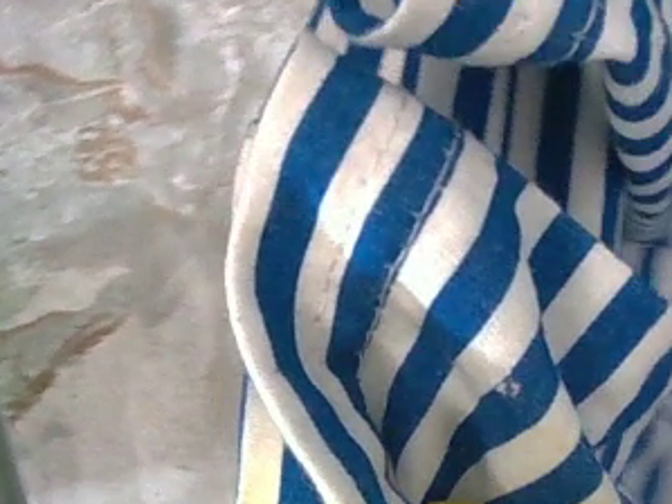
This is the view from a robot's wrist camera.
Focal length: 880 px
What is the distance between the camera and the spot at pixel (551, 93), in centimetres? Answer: 13.5 cm
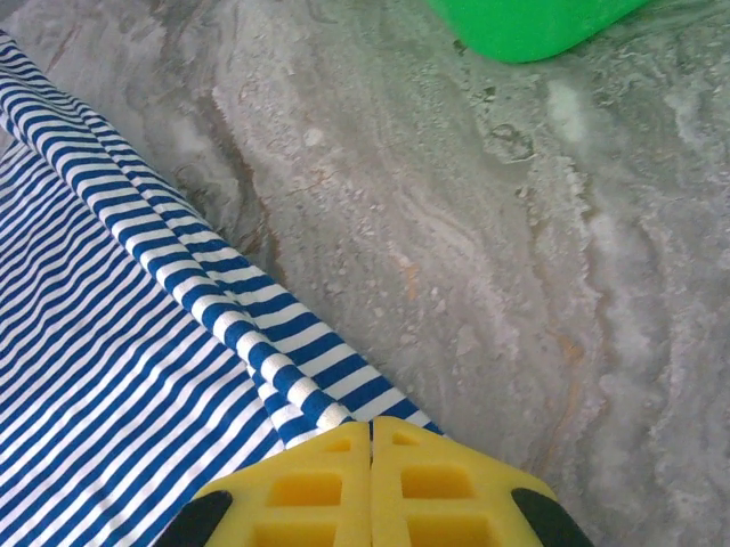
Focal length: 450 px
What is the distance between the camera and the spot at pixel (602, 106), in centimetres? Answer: 17.4 cm
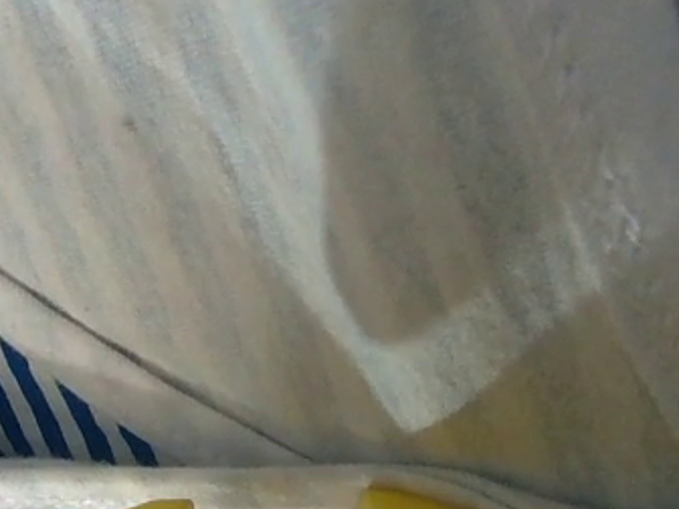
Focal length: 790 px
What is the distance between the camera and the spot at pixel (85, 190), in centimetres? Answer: 8.8 cm
